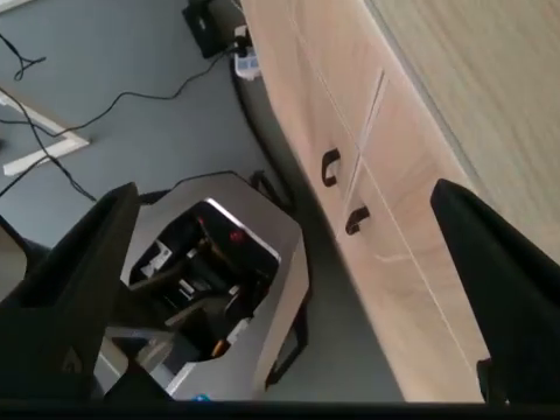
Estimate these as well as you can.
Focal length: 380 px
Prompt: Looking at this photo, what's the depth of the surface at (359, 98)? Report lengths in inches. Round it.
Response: 9 in

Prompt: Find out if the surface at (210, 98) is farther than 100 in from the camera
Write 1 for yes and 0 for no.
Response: 0

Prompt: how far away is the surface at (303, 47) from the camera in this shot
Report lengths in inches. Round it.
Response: 13 in

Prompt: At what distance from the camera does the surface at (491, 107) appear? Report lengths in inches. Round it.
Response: 7 in

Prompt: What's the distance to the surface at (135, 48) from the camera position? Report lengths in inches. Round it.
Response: 49 in

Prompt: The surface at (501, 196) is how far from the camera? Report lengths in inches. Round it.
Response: 7 in

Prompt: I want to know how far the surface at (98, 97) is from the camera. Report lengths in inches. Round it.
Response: 48 in

